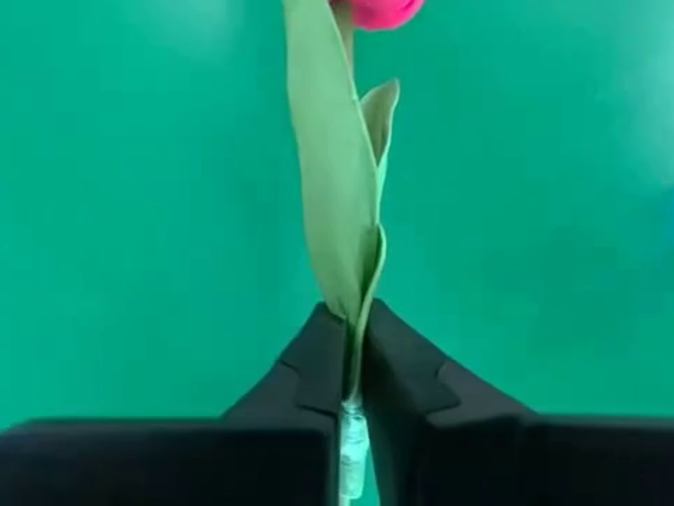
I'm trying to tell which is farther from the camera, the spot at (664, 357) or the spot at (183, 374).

Of the pair the spot at (664, 357) and the spot at (183, 374), the one farther out is the spot at (664, 357).

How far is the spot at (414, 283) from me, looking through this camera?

Measured from the camera, the spot at (414, 283) is 203 mm away.

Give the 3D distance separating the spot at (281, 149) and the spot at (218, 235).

In the real scene, the spot at (281, 149) and the spot at (218, 235) are separated by 50 mm, point to point.

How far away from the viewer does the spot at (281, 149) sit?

The z-distance from the camera to the spot at (281, 149) is 207 mm.

